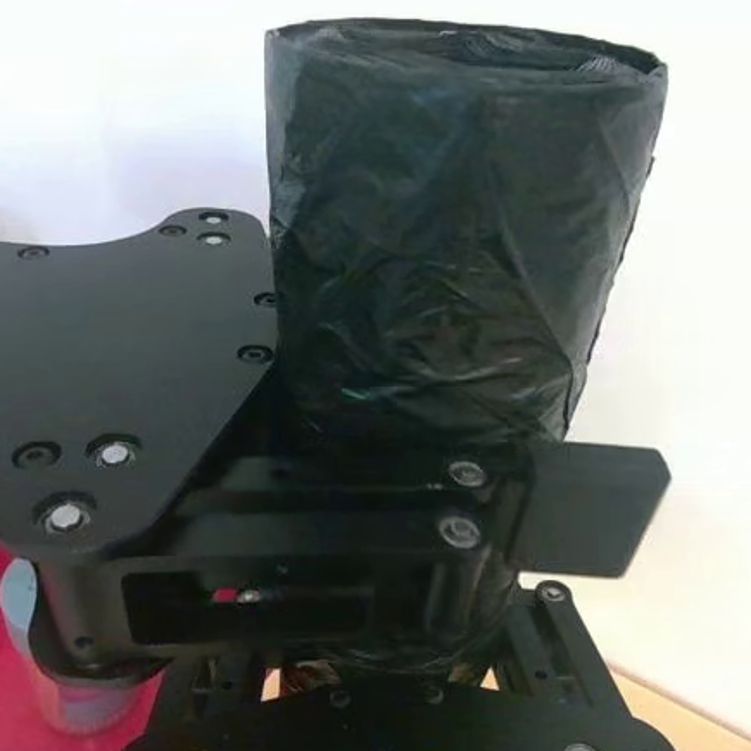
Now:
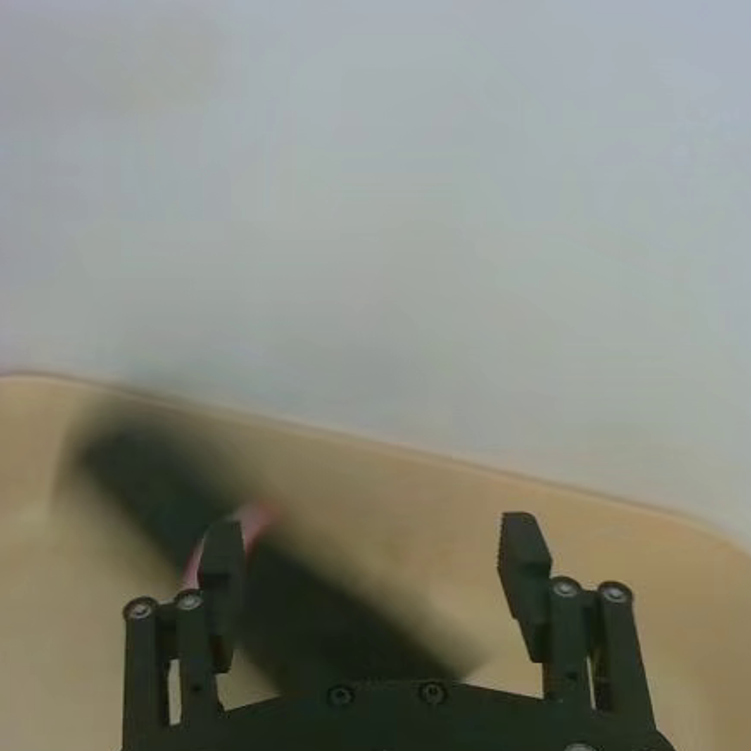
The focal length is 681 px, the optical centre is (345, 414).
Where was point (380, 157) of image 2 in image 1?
out of view
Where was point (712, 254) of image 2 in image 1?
out of view
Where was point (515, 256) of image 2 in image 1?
out of view
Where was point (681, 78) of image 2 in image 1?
out of view
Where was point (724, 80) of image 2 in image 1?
out of view
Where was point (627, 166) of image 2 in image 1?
out of view
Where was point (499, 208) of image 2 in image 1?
out of view
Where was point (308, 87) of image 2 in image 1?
out of view
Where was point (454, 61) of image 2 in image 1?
out of view
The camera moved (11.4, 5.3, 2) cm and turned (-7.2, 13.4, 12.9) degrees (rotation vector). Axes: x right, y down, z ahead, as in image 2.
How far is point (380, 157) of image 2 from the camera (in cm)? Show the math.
Match in image 1: out of view, so can't triangulate
Estimated depth ≈ 20.1 cm
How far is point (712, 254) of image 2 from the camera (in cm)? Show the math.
Match in image 1: out of view, so can't triangulate
Estimated depth ≈ 19.2 cm
